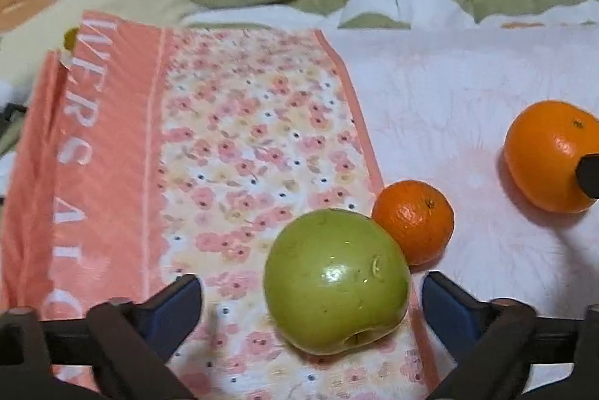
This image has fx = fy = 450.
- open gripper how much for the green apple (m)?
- About 0.052m.
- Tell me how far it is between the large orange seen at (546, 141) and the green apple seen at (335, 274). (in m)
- Estimated: 0.118m.
